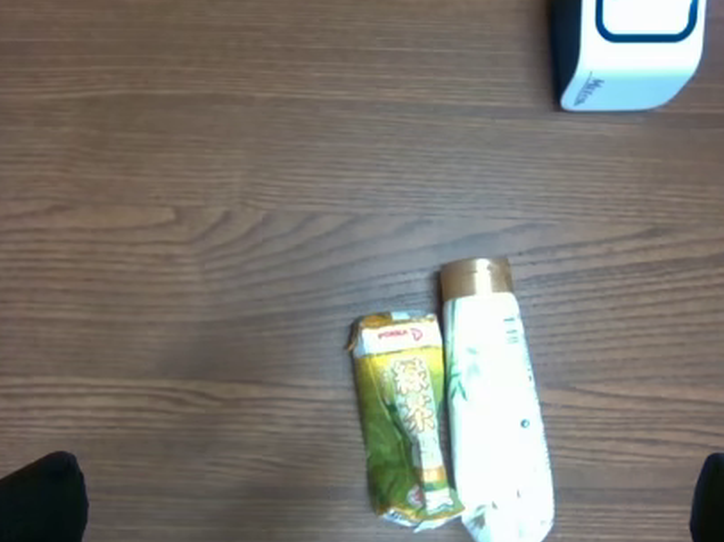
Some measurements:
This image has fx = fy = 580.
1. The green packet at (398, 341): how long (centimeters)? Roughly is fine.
14 centimeters
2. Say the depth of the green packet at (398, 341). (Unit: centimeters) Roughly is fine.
37 centimeters
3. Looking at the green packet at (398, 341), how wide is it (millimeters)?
54 millimeters
